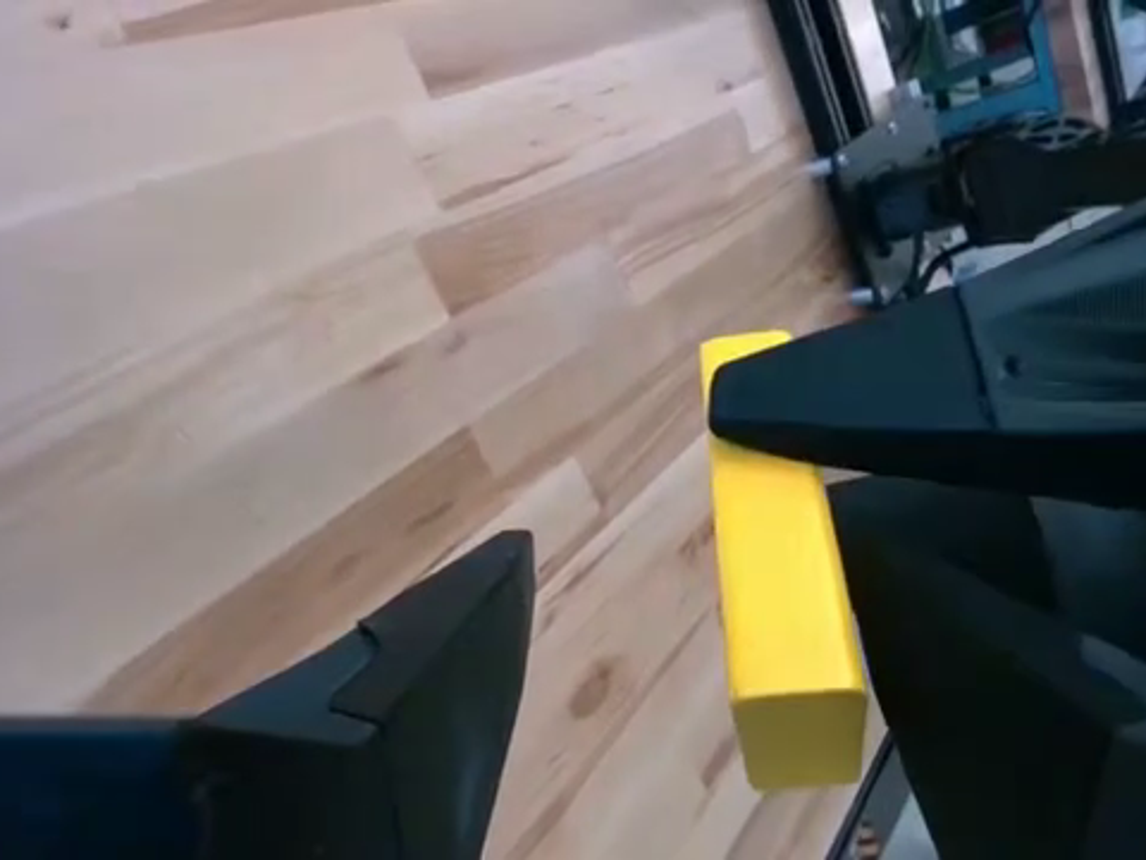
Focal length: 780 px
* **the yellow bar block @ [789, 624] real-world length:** 1.7 inches
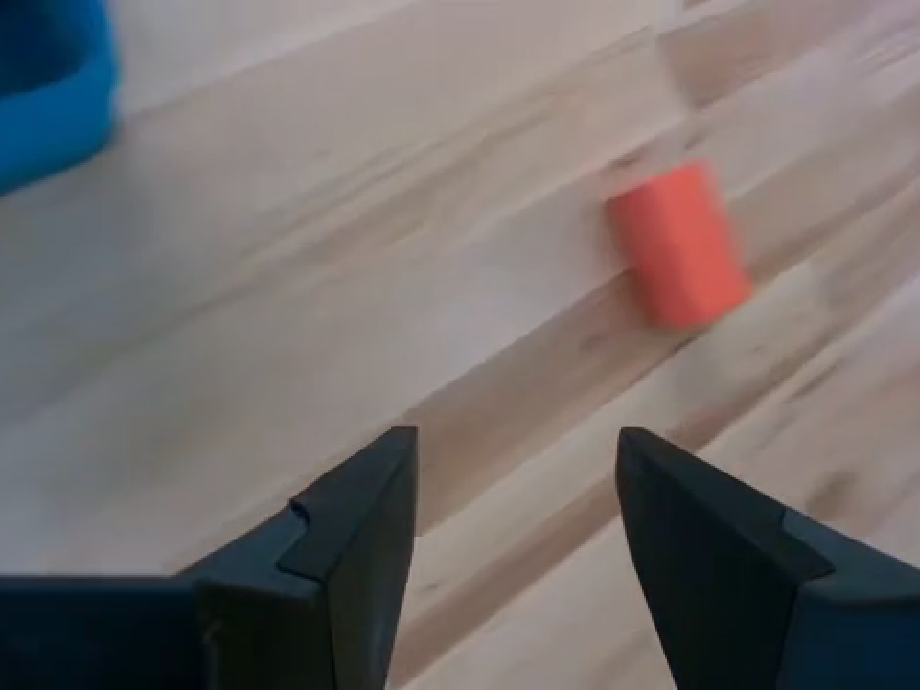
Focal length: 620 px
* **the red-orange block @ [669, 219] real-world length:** 2.4 inches
